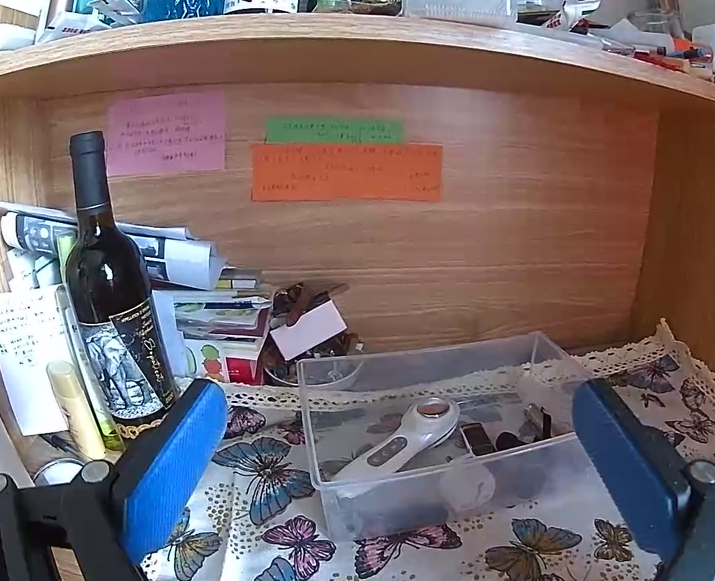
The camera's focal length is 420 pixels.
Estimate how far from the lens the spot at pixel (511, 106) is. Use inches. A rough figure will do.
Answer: ~16 inches
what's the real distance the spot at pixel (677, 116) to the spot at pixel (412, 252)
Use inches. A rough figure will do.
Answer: ~16 inches
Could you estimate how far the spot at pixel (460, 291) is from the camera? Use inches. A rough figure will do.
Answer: ~20 inches
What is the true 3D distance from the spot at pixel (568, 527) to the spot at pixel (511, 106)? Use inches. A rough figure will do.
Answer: ~17 inches
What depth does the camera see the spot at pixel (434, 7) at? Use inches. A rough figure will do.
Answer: ~7 inches
